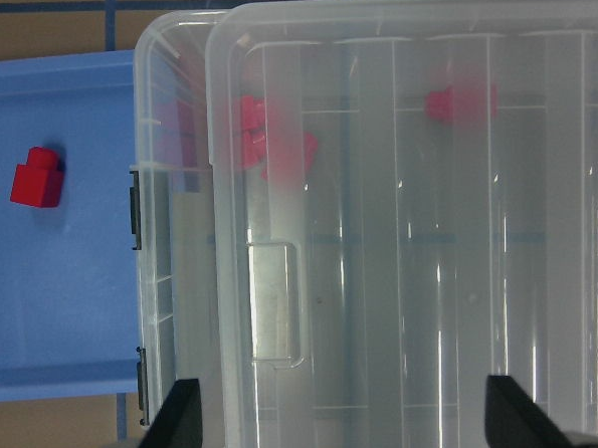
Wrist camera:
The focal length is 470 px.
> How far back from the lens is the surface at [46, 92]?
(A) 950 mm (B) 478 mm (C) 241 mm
B
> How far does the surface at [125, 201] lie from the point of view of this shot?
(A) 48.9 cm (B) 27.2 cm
A
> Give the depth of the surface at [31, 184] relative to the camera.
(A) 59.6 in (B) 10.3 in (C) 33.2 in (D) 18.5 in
D
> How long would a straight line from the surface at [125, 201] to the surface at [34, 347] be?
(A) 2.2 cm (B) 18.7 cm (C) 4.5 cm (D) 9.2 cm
B
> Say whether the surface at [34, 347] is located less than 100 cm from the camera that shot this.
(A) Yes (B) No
A
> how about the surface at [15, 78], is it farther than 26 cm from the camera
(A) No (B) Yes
B
